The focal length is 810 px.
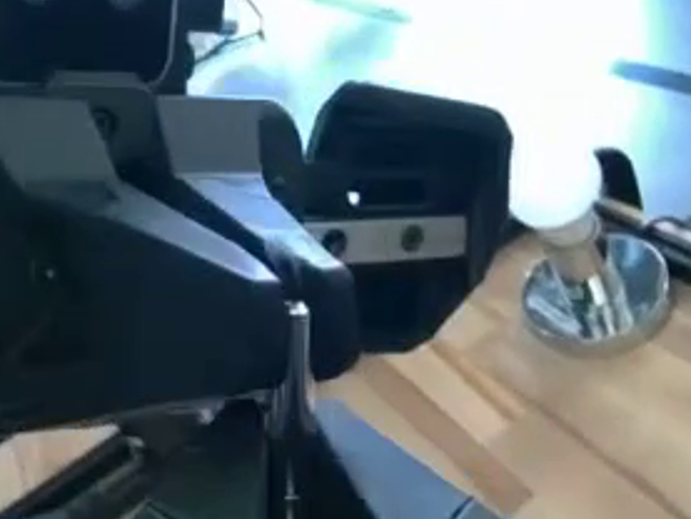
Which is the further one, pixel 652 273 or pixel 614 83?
pixel 614 83

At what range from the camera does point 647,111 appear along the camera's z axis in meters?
2.30

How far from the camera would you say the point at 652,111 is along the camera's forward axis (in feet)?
7.54

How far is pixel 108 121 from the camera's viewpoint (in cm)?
15.5

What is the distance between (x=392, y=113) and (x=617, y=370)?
1.409 feet

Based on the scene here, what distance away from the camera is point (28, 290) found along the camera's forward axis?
126 millimetres

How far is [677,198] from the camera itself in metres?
1.99

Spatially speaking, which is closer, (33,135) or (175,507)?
(175,507)

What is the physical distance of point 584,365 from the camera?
0.58 m

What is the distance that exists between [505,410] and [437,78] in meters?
2.46

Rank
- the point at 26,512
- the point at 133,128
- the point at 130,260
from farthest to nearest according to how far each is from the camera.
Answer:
the point at 26,512, the point at 133,128, the point at 130,260

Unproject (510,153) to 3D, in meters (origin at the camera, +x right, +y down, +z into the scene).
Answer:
(0.036, -0.024, 0.193)

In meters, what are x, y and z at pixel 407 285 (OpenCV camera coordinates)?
(0.014, 0.006, 0.199)

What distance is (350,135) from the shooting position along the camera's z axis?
185 mm

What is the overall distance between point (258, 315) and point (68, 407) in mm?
42

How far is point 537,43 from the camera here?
2.82 metres

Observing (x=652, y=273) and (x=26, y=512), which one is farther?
(x=26, y=512)

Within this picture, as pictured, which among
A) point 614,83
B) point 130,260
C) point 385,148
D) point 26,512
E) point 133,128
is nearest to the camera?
point 130,260

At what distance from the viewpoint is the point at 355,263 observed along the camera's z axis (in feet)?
0.60

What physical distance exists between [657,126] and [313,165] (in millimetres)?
2225

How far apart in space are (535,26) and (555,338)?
8.262 ft

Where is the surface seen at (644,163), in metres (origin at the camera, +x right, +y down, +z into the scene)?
(0.718, -0.231, 2.137)

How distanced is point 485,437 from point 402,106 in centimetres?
41.3
